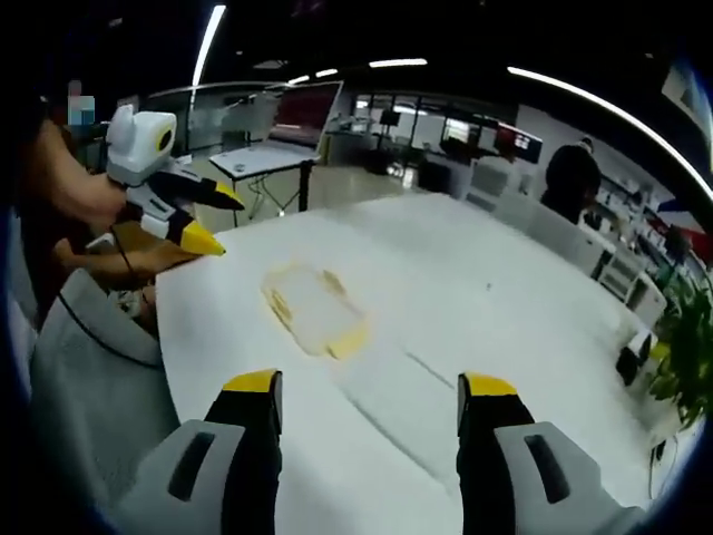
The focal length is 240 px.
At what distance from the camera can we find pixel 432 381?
27.5 cm

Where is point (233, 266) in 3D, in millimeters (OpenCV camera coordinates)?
(-257, -9, 405)

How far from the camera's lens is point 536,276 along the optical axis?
56.1 centimetres

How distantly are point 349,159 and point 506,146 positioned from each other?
11.499ft

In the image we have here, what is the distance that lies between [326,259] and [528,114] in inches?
217.61

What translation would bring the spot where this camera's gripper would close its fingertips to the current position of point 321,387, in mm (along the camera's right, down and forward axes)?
(-64, 81, 123)

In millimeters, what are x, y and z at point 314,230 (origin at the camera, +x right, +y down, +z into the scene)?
(-128, -102, 570)

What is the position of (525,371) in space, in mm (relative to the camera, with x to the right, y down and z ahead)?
(255, 161, 292)

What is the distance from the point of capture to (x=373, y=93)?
4.472 meters

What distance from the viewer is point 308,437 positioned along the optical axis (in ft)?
0.646

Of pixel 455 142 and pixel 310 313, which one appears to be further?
pixel 455 142

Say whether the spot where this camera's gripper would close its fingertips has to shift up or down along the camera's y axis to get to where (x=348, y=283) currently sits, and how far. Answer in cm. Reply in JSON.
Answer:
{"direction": "up", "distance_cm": 3.4}

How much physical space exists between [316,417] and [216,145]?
555.7 centimetres

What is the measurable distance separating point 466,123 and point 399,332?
5246 mm

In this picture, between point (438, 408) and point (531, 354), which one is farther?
point (531, 354)

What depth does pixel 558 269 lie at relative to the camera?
644 millimetres

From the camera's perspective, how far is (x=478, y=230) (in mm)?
763

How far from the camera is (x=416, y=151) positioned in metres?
4.483

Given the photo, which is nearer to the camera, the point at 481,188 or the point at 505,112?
the point at 481,188

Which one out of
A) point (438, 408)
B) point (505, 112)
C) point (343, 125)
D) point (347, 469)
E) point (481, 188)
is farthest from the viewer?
point (343, 125)

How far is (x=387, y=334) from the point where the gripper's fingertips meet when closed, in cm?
21.0

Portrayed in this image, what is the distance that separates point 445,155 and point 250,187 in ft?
14.817

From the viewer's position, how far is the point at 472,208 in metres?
1.000

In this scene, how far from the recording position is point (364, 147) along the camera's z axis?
483.5 centimetres

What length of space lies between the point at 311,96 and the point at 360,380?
2.575ft

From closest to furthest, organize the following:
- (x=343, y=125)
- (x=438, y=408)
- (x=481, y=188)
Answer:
(x=438, y=408)
(x=481, y=188)
(x=343, y=125)

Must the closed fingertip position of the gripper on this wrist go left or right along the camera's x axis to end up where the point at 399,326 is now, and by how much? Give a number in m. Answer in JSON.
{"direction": "right", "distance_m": 0.039}
